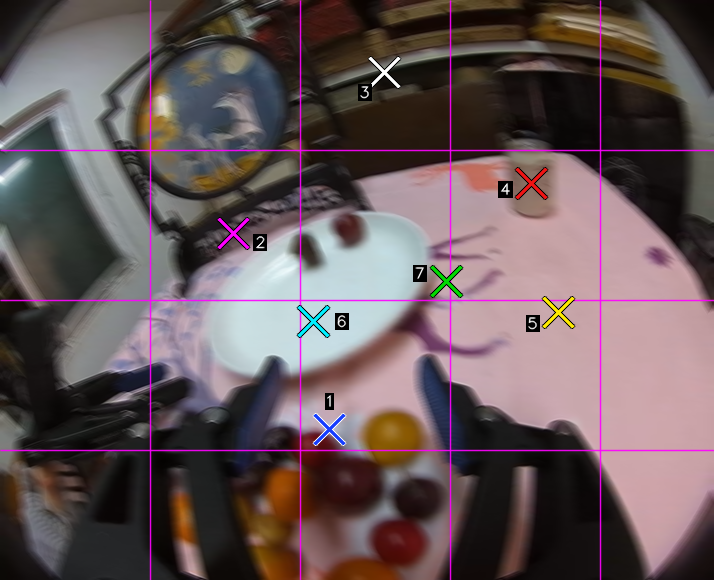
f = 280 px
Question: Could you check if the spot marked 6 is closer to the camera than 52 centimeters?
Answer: Yes.

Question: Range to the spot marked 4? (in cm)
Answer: 26

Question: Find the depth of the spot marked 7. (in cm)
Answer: 26

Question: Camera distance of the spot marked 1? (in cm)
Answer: 18

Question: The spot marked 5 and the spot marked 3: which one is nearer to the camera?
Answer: spot marked 5

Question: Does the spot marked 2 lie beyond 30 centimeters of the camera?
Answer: Yes.

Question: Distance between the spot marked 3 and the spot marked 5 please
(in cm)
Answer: 116

